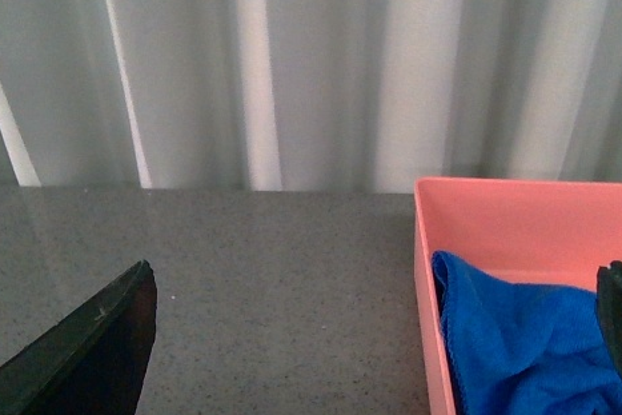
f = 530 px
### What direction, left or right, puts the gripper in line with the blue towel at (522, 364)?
right

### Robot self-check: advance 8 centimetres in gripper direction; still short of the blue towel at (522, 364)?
yes

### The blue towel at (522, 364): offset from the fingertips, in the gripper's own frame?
12.5 centimetres right, 22.5 centimetres down, 16.1 centimetres forward

